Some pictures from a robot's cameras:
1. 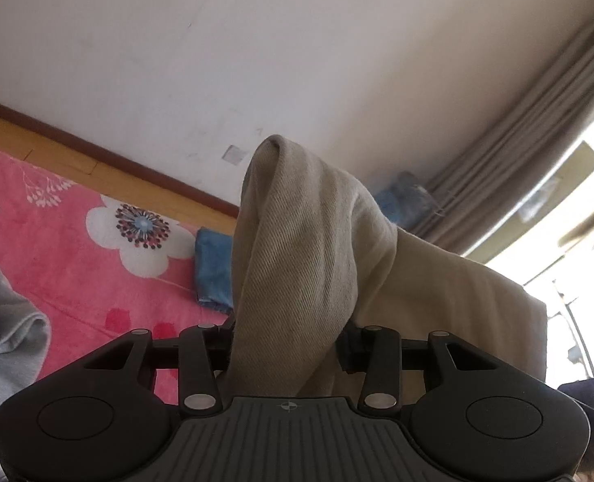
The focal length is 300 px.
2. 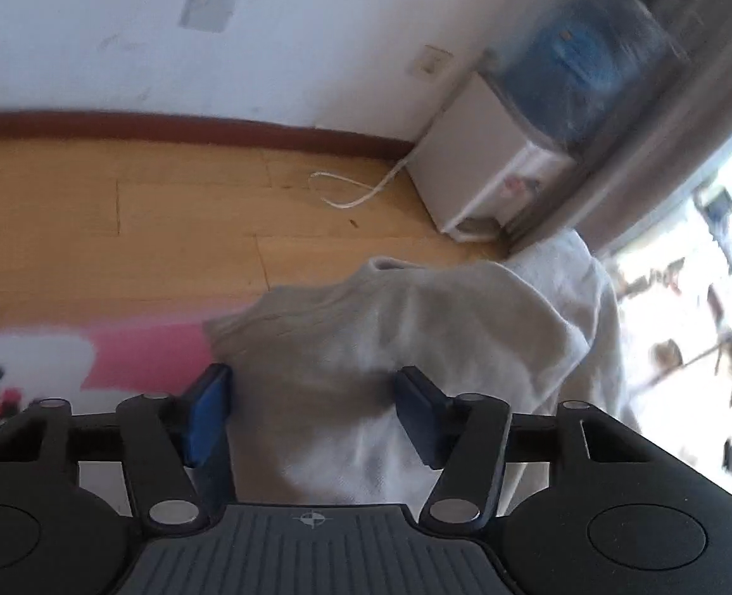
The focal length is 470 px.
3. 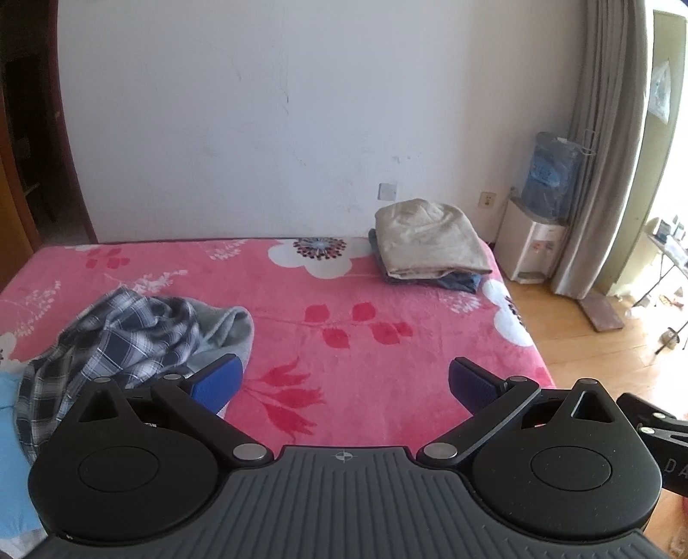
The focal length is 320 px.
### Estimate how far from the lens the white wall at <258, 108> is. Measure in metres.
1.16

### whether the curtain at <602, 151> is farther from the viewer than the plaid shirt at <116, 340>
Yes

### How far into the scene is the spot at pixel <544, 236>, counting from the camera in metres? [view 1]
1.40

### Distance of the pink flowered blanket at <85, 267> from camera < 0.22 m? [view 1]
No

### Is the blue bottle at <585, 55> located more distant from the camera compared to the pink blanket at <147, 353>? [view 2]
Yes

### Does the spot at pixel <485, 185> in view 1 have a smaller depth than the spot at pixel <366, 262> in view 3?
No

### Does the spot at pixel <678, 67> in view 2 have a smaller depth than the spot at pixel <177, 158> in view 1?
Yes

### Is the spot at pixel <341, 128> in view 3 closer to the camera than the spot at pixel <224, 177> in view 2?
No

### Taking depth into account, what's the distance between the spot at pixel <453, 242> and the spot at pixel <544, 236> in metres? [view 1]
0.76

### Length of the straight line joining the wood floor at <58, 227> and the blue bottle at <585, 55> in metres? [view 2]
1.13

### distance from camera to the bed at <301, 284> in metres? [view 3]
0.62

